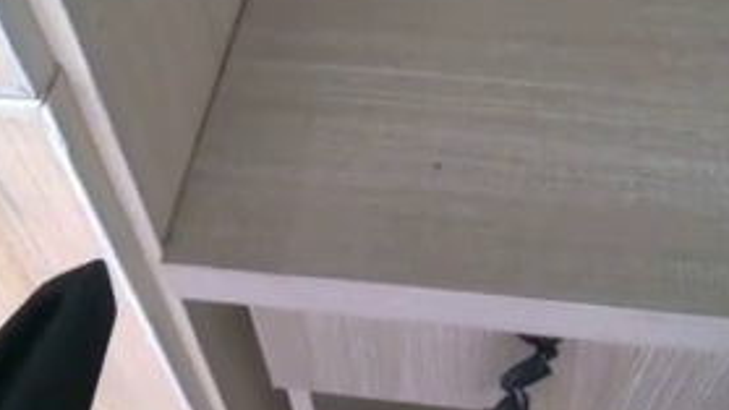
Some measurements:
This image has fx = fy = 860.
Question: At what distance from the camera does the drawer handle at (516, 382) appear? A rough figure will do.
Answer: Approx. 36 cm.

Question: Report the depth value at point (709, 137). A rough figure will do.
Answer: Approx. 39 cm.

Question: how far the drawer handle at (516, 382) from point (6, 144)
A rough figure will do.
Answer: Approx. 22 cm.

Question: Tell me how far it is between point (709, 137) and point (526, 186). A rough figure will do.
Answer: Approx. 9 cm.

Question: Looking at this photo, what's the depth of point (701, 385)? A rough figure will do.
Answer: Approx. 40 cm.

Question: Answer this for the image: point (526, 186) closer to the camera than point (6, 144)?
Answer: No.

